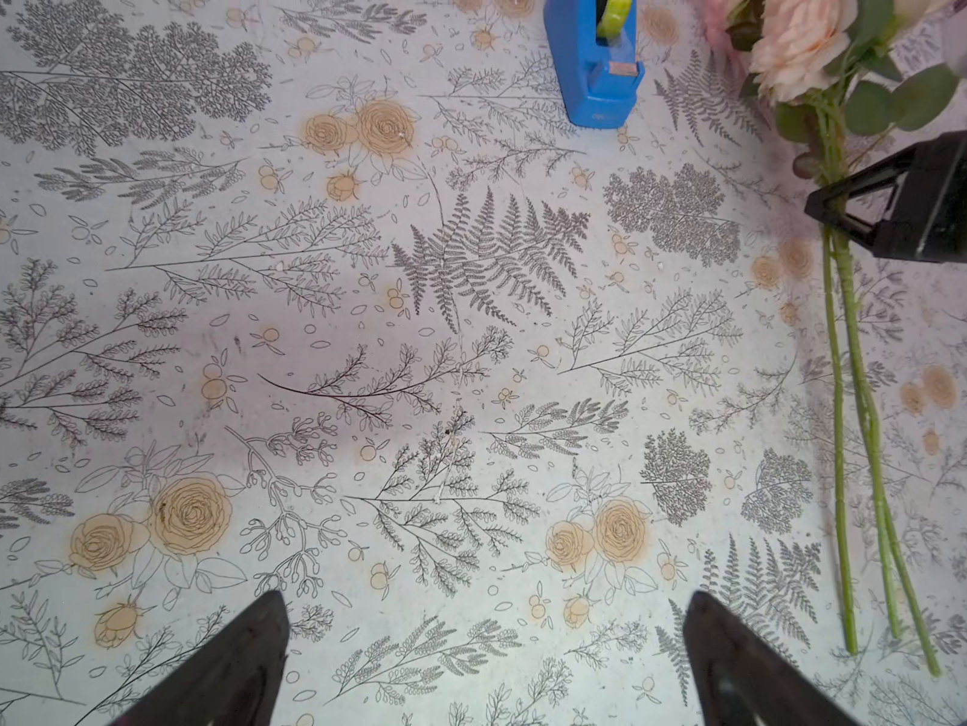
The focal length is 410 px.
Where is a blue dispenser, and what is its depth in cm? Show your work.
Location: (599, 69)
Edge pixels: (555, 67), (635, 57)
Span in the image = √((635 − 555)² + (67 − 57)²) = 81 px
Actual span ≈ 6.0 cm
Distance = focal length × actual span ÷ span in the image = 410 × 6.0 ÷ 81 = 30.4 cm
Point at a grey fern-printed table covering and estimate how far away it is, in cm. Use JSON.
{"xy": [366, 341], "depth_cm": 25.4}
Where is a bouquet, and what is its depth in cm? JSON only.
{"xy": [821, 66], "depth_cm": 28.4}
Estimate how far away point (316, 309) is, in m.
0.250
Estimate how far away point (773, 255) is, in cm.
35.0
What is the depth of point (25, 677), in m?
0.188
